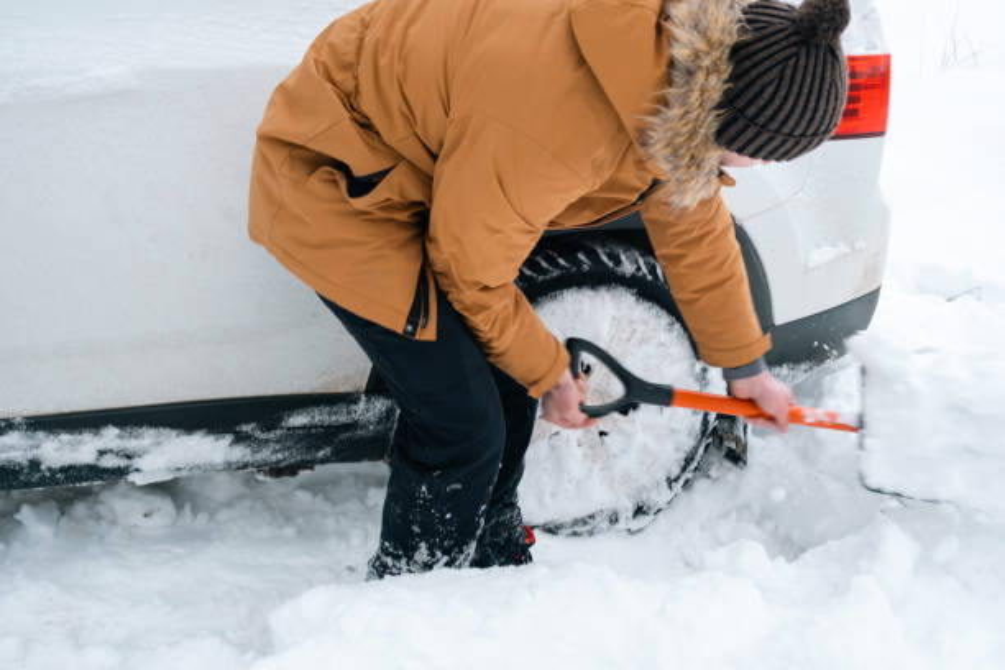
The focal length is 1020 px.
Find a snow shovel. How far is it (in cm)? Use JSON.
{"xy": [637, 393], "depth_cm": 208.9}
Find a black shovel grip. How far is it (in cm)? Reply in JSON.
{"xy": [623, 375], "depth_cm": 207.7}
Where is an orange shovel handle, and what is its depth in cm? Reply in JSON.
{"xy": [757, 414], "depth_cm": 211.5}
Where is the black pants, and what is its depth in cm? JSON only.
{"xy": [447, 449], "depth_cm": 198.0}
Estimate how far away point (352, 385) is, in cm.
220.3
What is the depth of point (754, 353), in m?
2.100
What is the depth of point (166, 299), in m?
2.033
